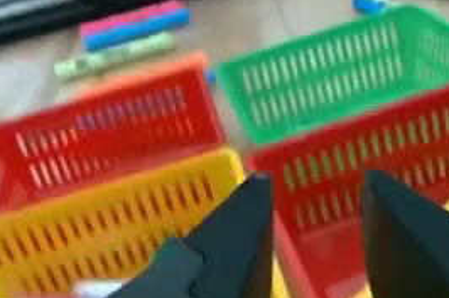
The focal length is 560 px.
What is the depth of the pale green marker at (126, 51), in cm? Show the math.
Physical size ≈ 12.3 cm
Opposite edges: (57, 73), (173, 37)
Size in pixels = √((173 − 57)² + (73 − 37)²) = 121 px
Distance from the camera = focal length × physical size ÷ size in pixels = 560 × 12.3 ÷ 121 = 56.9 cm
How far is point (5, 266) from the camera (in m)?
0.282
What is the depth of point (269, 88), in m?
0.390
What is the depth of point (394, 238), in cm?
8.4
